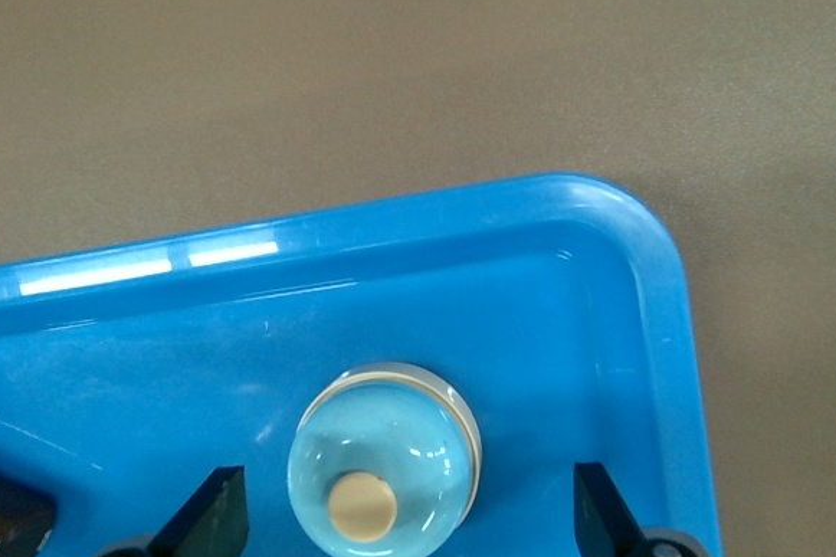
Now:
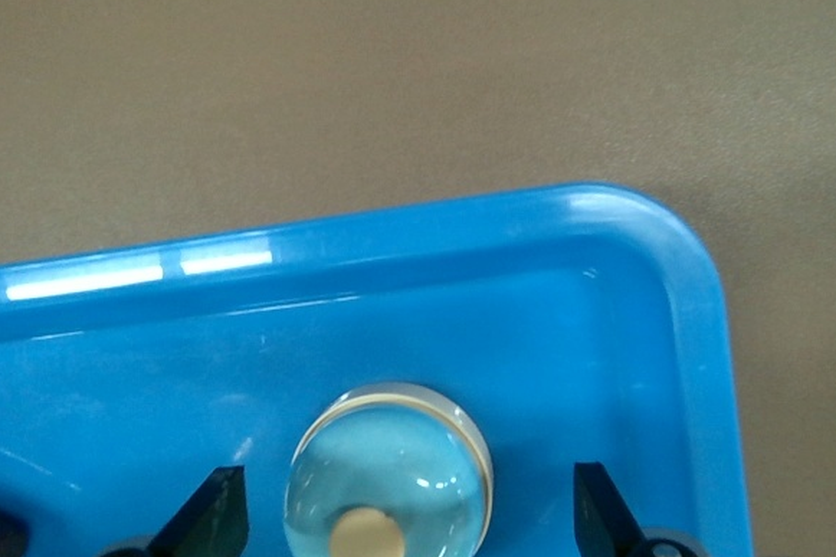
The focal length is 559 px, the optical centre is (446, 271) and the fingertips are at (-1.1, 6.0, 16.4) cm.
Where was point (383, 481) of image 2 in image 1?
[378, 449]
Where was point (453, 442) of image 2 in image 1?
[444, 416]
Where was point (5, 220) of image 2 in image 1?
[26, 220]
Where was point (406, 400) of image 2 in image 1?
[400, 377]
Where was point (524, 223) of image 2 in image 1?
[502, 211]
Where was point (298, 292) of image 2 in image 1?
[298, 280]
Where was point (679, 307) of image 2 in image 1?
[644, 285]
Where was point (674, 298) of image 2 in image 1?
[639, 277]
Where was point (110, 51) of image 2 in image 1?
[117, 60]
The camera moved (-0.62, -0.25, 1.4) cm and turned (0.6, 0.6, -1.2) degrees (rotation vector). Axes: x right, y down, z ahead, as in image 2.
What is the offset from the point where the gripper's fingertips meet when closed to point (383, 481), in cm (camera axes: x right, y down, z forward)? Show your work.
In image 1: (378, 449)
Lens distortion: small
Corrected for the turn = (378, 449) rotated by (-0.6, -0.6, 1.2) degrees = (368, 454)
Disparity in y = 454 - 481 = -27 px
Pixels from centre = 454 - 271 = 183 px
Depth = (focal length * move down - pixels from centre * move ahead) / disparity = (559 * (-0.25) - 183 * 1.4) / (-27) = (-139.75 - 256.2) / (-27) = -395.95 / (-27) = 14.7 cm
Right of the camera = (x - centre x) * depth / focal length = (383 - 446) * 14.7 / 559 = -1.7 cm
Down from the camera = (y - centre y) * depth / focal length = (481 - 271) * 14.7 / 559 = 5.5 cm
Offset = (right, down, depth) - fingertips = (-1.7, 5.5, 14.7) - (-1.1, 6.0, 16.4) = (-0.6, -0.5, -1.7) cm
Would the fingertips close on that exact spot? yes
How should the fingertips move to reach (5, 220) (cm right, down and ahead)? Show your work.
In image 1: (26, 220)
Lens distortion: small
Corrected for the turn = (26, 220) rotated by (-0.6, -0.6, 1.2) degrees = (18, 217)
Disparity in x = 18 - 5 = 13 px
Pixels from centre = 18 - 446 = -428 px
Depth = (focal length * move right - pixels from centre * move ahead) / disparity = (559 * (-0.62) - (-428) * 1.4) / 13 = (-346.58 - (-599.2)) / 13 = 252.62 / 13 = 19.4 cm
Right of the camera: about -15.5 cm
Down from the camera: about -1.8 cm
Offset = (right, down, depth) - fingertips = (-15.5, -1.8, 19.4) - (-1.1, 6.0, 16.4) = (-14.4, -7.8, 3.0) cm
Would the fingertips close on that exact spot? no
